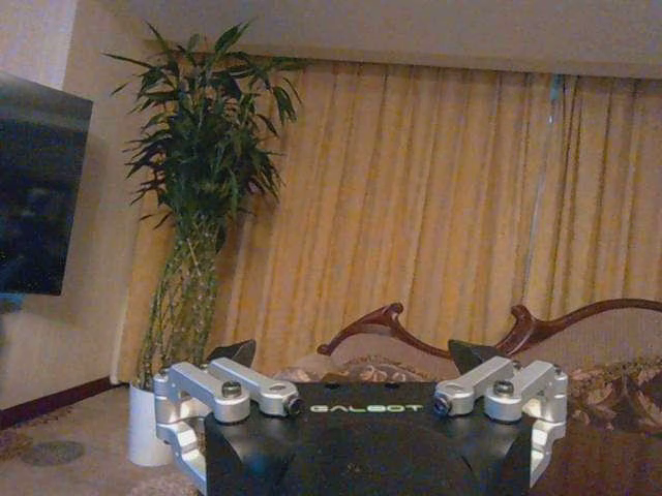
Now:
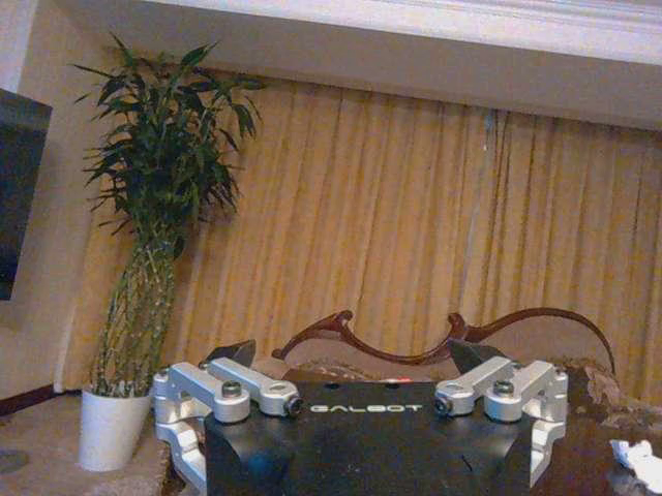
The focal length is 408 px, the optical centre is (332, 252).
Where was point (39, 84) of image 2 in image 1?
[82, 80]
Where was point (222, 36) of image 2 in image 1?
[259, 16]
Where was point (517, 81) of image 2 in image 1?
[592, 36]
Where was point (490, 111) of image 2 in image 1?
[557, 77]
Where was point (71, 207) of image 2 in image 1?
[119, 202]
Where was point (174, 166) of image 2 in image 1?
[212, 156]
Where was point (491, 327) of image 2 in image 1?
[563, 321]
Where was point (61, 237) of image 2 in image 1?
[110, 232]
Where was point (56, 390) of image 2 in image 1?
[112, 381]
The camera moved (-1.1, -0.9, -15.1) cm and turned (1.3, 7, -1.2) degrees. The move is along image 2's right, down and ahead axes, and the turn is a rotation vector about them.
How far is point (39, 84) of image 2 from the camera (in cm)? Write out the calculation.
Match in image 1: (82, 80)
Lens distortion: small
With the camera's turn undone = (82, 80) rotated by (-1.3, -7, 1.2) degrees = (15, 70)
Disparity in x = 15 - 39 = -24 px
Pixels from centre = 15 - 332 = -317 px
Depth = (focal length × move right - pixels from centre × move ahead) / disparity = (408 × (-1.1) - (-317) × (-15.1)) / (-24) = (-448.8 - 4786.7) / (-24) = -5235.5 / (-24) = 218.1 cm
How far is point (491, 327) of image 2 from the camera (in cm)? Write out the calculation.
Match in image 1: (563, 321)
Lens distortion: small
With the camera's turn undone = (563, 321) rotated by (-1.3, -7, 1.2) degrees = (500, 330)
Disparity in x = 500 - 491 = 9 px, too small to triangulate
Depth ≈ 207.5 cm
